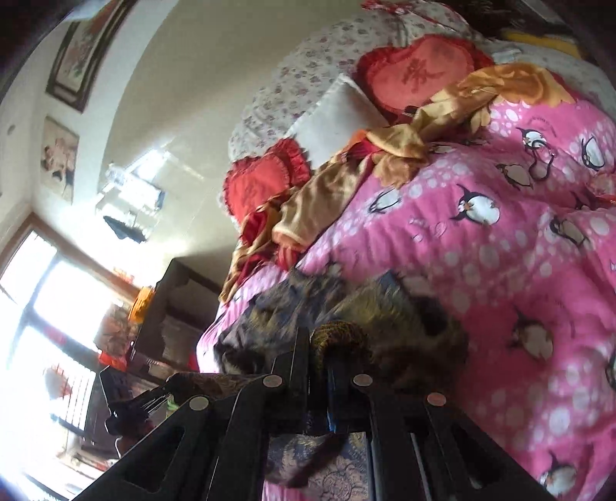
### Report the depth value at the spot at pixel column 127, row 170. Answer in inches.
44.3 in.

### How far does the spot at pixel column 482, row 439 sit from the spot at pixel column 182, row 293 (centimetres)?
233.2 cm.

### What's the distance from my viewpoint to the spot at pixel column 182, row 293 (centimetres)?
200.7 cm.

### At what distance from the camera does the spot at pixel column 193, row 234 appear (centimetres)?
157.3 cm.

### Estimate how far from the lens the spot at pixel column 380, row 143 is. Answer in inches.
12.3 in.

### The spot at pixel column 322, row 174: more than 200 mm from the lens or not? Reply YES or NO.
YES.

